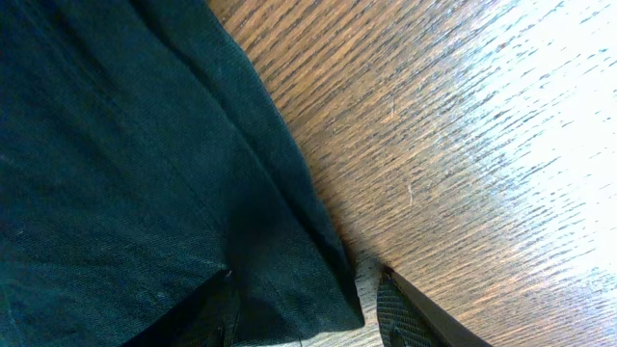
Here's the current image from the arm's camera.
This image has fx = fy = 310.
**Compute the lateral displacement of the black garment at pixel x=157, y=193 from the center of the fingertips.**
It's 4.1 cm to the left.

